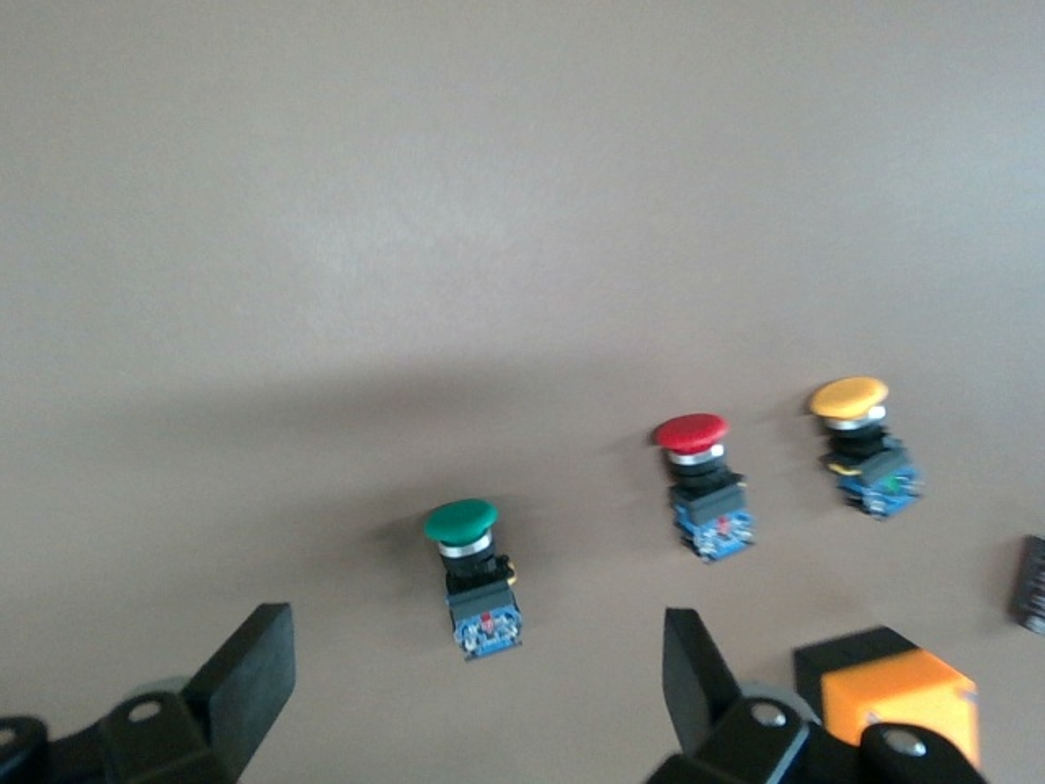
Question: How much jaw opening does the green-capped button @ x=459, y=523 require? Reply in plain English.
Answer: To grasp the green-capped button @ x=459, y=523, the gripper must open about 3.8 centimeters.

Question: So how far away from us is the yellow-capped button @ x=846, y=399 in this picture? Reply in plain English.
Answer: The yellow-capped button @ x=846, y=399 has a depth from the camera of 36.3 centimeters.

